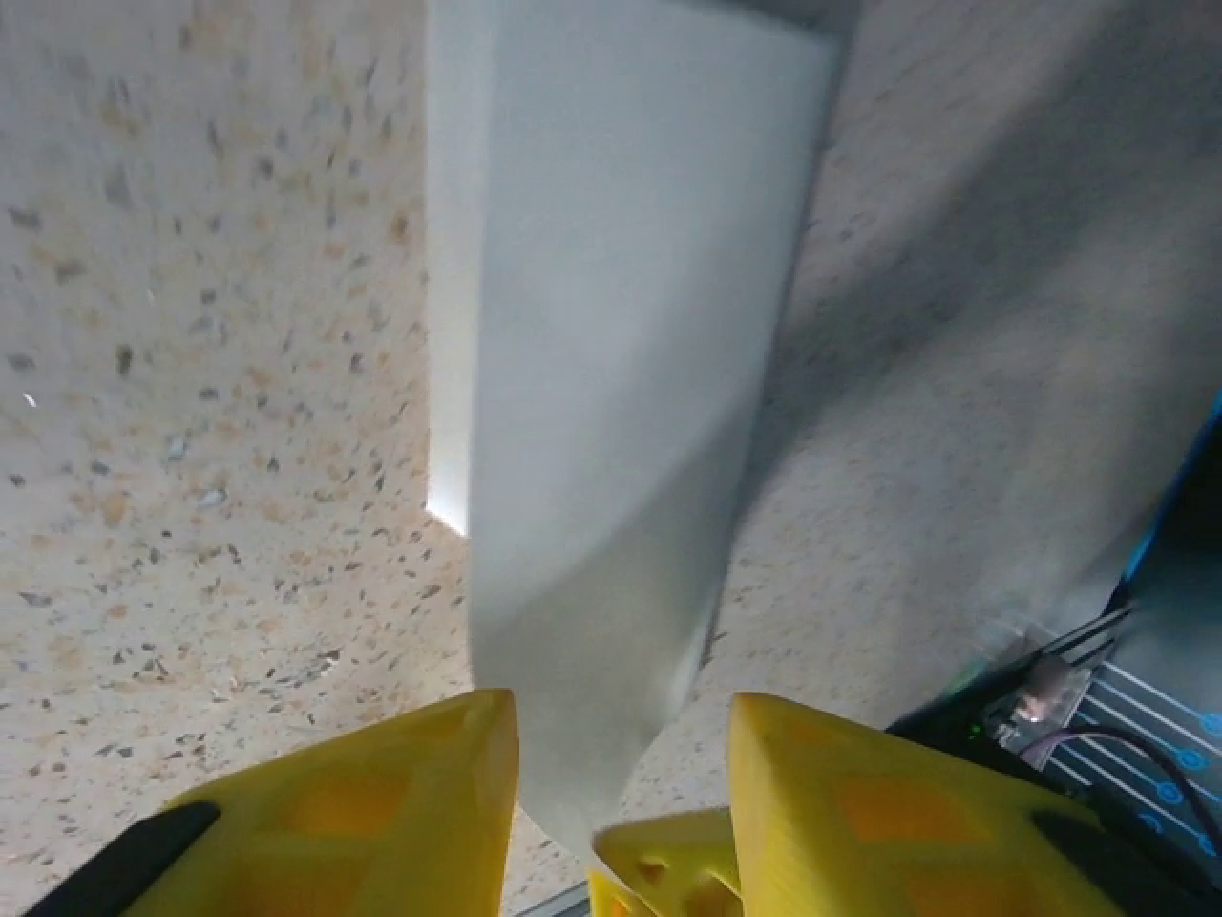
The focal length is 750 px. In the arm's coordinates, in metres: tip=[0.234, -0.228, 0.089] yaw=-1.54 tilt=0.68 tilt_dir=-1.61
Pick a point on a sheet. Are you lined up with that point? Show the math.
Sheet: pixel (611, 383)
Spot straight below the gripper: (378, 484)
Offset right in the image ~ 0.057 m
Offset up in the image ~ 0.006 m
Image right, in the arm's axes = (cos(yaw), sin(yaw)) = (cos(-1.54), sin(-1.54)) = (0.031, -1.000)
Image up, in the arm's axes = (-sin(yaw), cos(yaw)) = (1.000, 0.031)
Move = offset right * image right + offset up * image up = 0.057 * (0.031, -1.000) + 0.006 * (1.000, 0.031) = (0.008, -0.057) m
New position = tip + move = (0.234, -0.228) + (0.008, -0.057) = (0.242, -0.285) m
Length of the move = sqrt(0.008**2 + (-0.057)**2) = 0.058 m
Lined up (within 0.02 m)? 0.058 >= 0.02, so no
